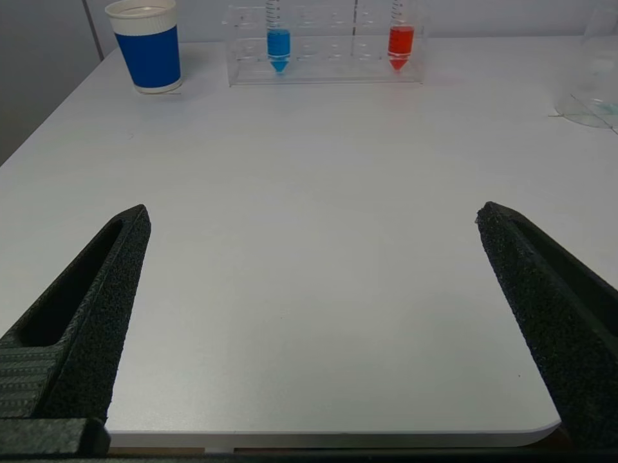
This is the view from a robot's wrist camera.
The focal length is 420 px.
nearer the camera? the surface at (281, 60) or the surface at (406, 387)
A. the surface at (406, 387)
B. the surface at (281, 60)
A
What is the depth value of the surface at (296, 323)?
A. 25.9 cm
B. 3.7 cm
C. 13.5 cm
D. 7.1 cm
A
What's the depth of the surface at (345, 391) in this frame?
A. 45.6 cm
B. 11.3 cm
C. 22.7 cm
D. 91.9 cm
C
